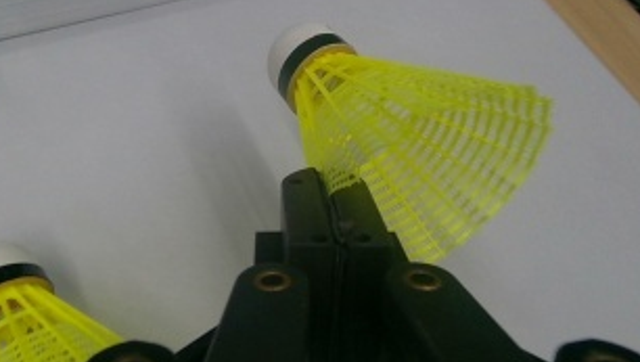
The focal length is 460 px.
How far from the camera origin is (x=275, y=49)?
0.143 metres

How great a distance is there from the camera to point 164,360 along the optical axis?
0.058m

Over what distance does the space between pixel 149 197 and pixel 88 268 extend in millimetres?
33

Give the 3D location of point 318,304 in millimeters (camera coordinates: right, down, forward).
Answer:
(0, 22, 82)

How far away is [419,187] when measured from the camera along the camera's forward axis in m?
0.138

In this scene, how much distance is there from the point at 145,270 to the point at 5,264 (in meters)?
0.052

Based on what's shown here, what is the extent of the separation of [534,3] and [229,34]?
188 mm

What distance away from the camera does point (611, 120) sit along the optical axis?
25.2 centimetres

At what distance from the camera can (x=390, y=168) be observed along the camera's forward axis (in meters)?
0.136

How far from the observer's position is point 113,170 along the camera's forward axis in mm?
170

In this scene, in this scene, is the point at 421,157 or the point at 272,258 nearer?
the point at 272,258

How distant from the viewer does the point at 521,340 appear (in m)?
0.184

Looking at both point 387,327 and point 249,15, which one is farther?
point 249,15

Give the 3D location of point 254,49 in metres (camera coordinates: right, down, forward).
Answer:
(-0.031, -0.062, 0.212)

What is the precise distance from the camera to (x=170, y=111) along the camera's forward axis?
0.615ft

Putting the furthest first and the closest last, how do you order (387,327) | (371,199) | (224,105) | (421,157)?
(224,105) > (421,157) > (371,199) > (387,327)

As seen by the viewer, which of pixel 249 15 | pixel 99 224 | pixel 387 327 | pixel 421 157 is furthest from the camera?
pixel 249 15

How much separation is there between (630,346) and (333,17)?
19.6 centimetres

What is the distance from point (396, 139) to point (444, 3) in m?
0.166

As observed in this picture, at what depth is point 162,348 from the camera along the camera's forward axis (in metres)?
0.060

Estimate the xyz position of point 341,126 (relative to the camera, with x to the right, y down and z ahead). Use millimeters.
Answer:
(5, -14, 119)
